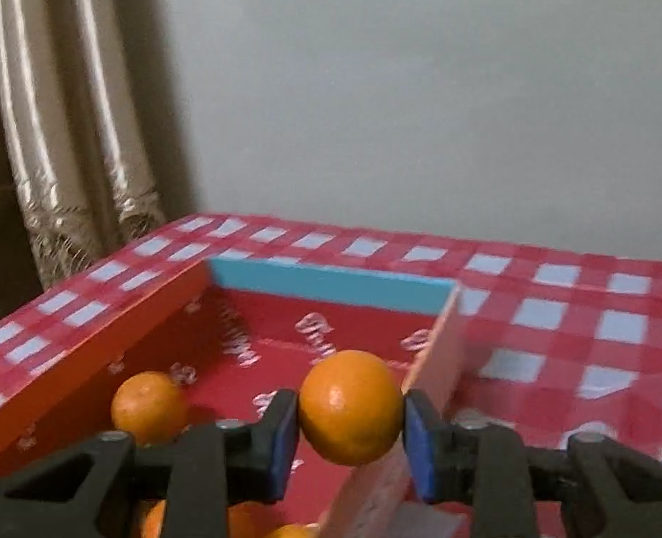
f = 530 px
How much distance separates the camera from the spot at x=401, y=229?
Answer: 21 inches
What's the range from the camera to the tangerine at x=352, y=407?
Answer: 5 inches
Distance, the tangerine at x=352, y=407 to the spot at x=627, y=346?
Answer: 9 inches
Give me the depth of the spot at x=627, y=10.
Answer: 13 inches
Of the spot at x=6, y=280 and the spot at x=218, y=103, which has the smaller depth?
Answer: the spot at x=218, y=103
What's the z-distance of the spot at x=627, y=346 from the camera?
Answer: 11 inches
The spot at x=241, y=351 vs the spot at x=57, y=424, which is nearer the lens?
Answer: the spot at x=57, y=424
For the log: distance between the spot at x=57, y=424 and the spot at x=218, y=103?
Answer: 18 inches
